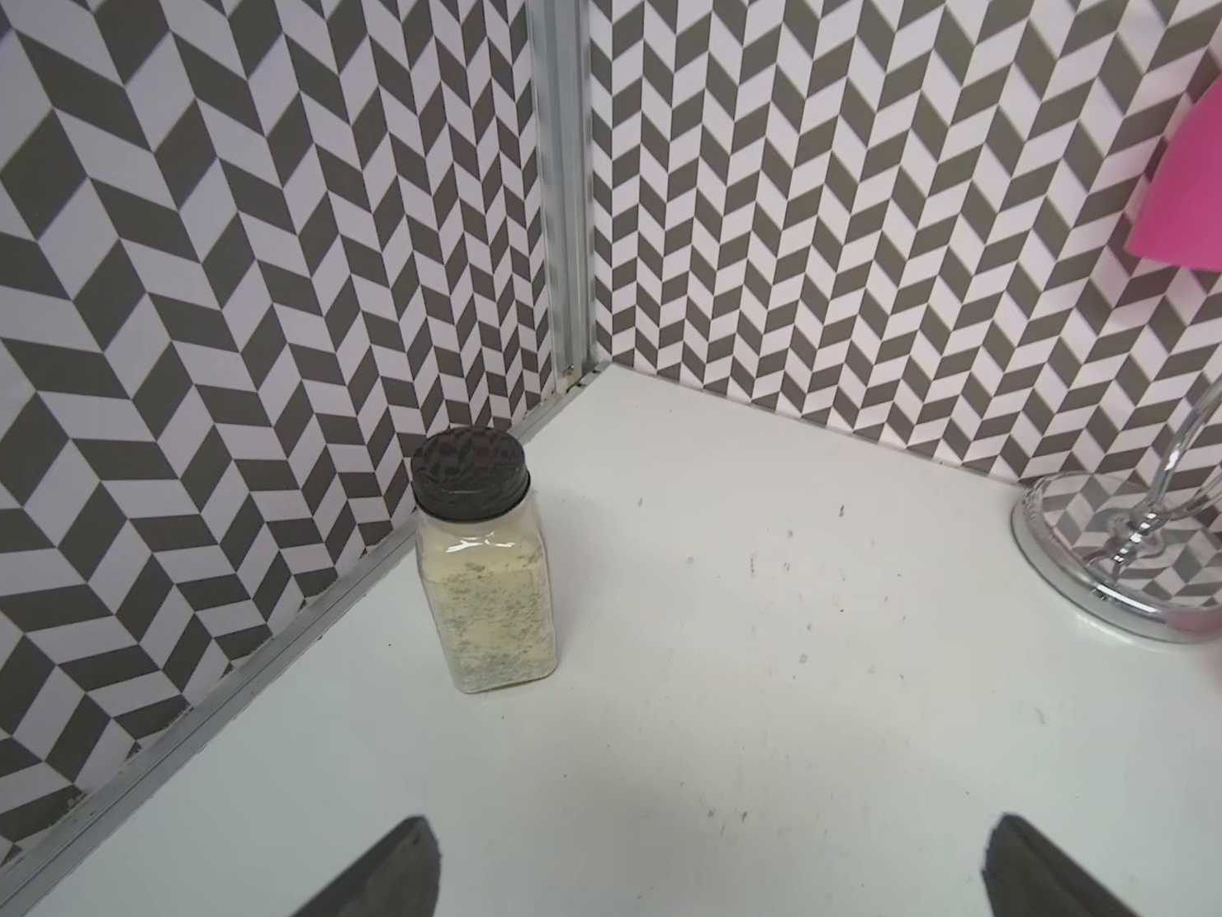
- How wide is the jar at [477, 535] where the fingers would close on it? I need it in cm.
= 5.2
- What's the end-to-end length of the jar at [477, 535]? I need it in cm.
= 12.2
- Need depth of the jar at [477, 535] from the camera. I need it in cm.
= 23.0
